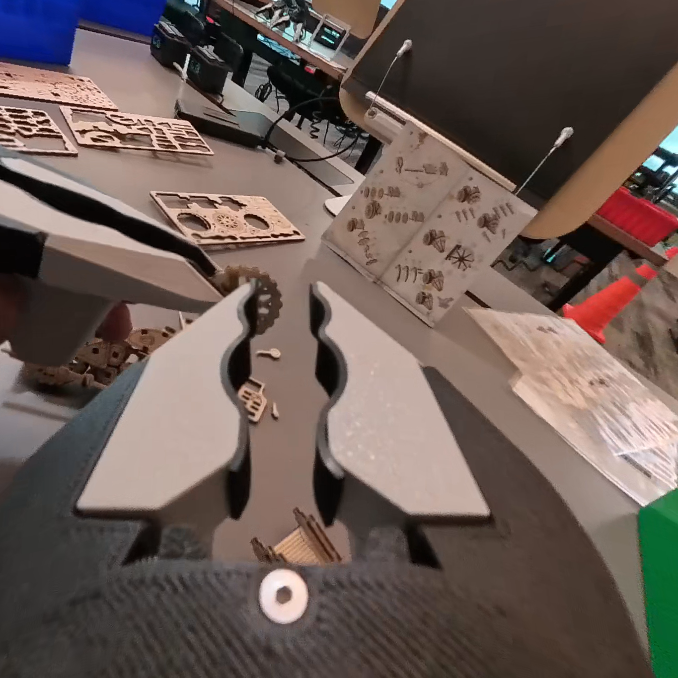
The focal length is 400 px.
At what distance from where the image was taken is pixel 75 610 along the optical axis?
0.150 feet

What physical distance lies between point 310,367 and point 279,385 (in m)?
0.040

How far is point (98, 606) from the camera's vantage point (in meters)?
0.047

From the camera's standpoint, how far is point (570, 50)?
45.5 centimetres

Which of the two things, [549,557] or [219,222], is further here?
[219,222]

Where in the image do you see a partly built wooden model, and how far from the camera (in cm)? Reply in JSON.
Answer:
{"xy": [98, 359], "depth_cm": 20.7}

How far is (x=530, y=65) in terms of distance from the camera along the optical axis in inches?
18.20

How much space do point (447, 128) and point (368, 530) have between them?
0.508 meters

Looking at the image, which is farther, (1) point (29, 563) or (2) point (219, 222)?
(2) point (219, 222)

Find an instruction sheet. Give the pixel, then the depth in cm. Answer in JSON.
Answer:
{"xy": [428, 235], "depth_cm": 47.9}

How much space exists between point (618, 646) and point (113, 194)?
439 mm

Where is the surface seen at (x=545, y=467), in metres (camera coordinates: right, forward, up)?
(0.179, 0.402, -0.114)

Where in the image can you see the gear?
(266, 300)

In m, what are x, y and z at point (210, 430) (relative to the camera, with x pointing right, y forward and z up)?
(-0.026, 0.075, -0.017)

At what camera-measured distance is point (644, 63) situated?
44.3 centimetres

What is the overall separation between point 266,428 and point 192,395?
0.197m

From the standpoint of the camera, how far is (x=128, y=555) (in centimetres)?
5.6

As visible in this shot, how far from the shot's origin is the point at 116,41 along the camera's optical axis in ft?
2.231

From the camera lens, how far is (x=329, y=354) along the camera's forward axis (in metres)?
0.102
